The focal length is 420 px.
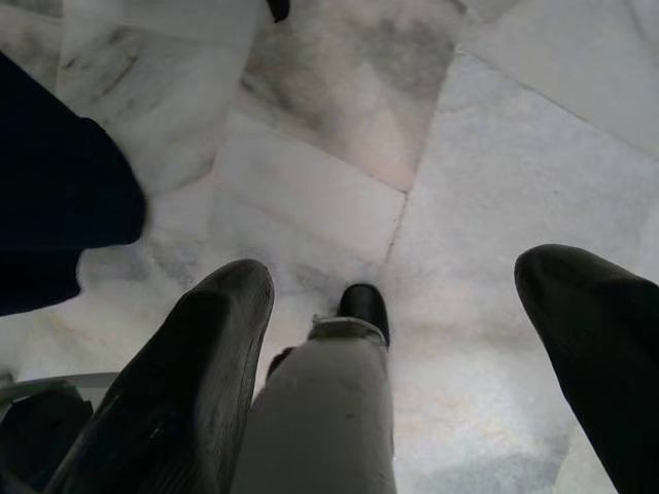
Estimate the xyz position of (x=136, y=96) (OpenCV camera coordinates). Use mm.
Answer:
(-315, -236, 667)

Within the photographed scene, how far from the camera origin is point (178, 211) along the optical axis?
25.80 inches

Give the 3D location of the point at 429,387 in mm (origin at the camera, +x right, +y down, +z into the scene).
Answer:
(143, 212, 607)

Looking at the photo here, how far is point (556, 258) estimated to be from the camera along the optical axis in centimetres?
9.0

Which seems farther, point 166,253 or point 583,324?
point 166,253

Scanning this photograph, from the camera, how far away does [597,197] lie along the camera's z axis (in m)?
0.584

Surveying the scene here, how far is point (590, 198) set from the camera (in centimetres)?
58.5

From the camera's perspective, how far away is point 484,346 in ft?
1.964

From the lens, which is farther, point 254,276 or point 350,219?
point 350,219

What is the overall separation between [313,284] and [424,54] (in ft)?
1.242

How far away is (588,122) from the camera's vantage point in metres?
0.585

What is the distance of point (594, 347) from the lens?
0.073m

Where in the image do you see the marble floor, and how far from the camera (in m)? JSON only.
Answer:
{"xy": [494, 153], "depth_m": 0.598}

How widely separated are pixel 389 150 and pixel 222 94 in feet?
0.903

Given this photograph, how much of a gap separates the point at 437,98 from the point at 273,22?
0.278 m

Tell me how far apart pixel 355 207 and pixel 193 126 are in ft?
0.946

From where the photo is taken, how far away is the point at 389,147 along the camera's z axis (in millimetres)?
615
